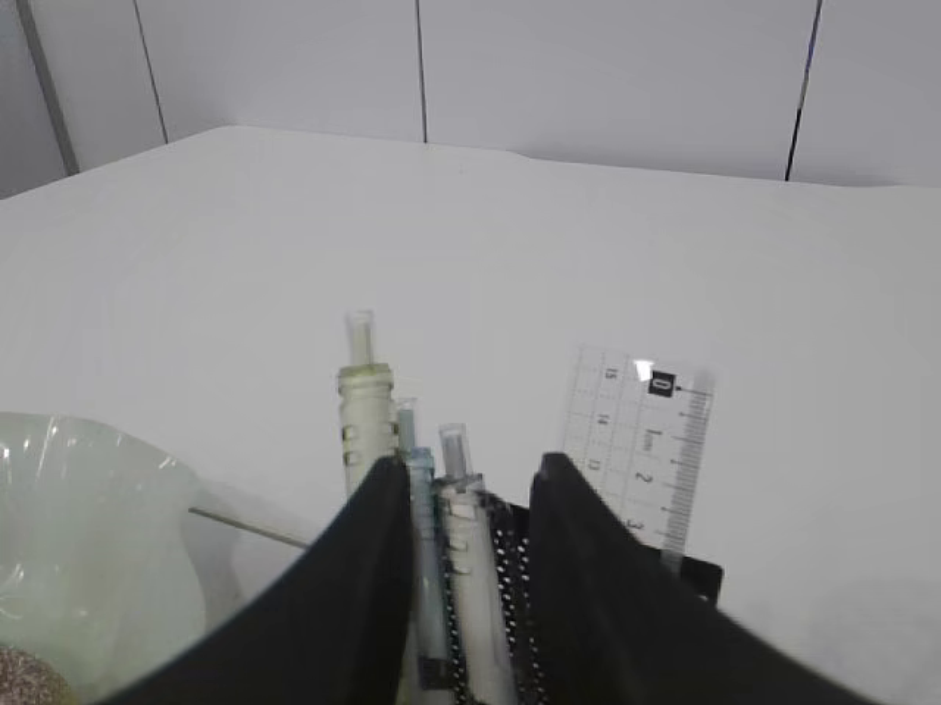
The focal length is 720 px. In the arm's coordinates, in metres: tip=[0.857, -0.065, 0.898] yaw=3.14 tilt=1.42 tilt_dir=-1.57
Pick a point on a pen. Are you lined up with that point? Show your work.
Pen: at (475, 567)
Going straight down, the gripper lands at: (470, 661)
Gap right in the image ≈ 0.001 m
Gap up in the image ≈ 0.013 m
Image right, in the arm's axes = (cos(yaw), sin(yaw)) = (cos(3.14), sin(3.14)) = (-1.000, 0.002)
Image up, in the arm's axes = (-sin(yaw), cos(yaw)) = (-0.002, -1.000)
Move = gap right * image right + gap up * image up = 0.001 * (-1.000, 0.002) + 0.013 * (-0.002, -1.000) = (-0.001, -0.013) m
Goal = tip + move = (0.857, -0.065) + (-0.001, -0.013) = (0.856, -0.078) m
Length of the move = sqrt((-0.001)^2 + (-0.013)^2) = 0.013 m
Lined up (within 0.02 m)? 0.013 < 0.02, so yes
